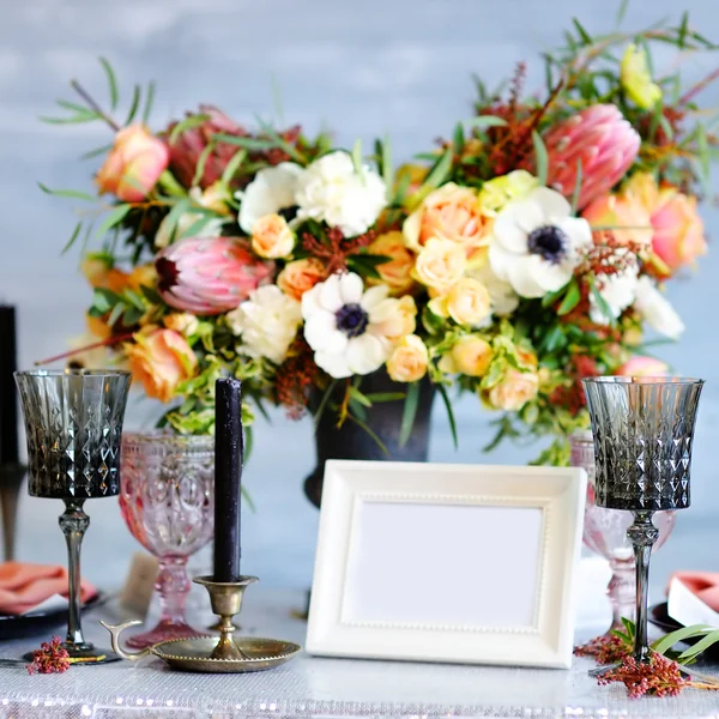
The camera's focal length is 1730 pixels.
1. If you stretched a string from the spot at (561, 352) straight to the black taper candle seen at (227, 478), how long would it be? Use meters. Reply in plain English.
Measured in 3D, the distance from the spot at (561, 352) to the black taper candle seen at (227, 478) is 0.350 meters.
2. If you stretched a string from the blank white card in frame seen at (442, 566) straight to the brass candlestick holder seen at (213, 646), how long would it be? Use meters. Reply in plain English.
Measured in 3D, the distance from the blank white card in frame seen at (442, 566) to the brass candlestick holder seen at (213, 646) is 0.179 meters.
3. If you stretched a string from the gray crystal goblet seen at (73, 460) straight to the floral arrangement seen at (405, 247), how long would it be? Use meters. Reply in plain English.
Measured in 3D, the distance from the gray crystal goblet seen at (73, 460) to the floral arrangement seen at (405, 247) is 0.313 meters.
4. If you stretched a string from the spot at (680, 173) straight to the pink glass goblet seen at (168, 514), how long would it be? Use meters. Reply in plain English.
Measured in 3D, the distance from the spot at (680, 173) to the pink glass goblet seen at (168, 514) is 0.529 meters.
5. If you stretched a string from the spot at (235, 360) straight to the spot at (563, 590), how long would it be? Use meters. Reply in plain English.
Measured in 3D, the distance from the spot at (235, 360) to the spot at (563, 590) is 0.340 meters.
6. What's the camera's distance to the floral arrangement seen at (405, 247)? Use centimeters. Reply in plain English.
The z-distance from the camera to the floral arrangement seen at (405, 247) is 137.2 centimeters.
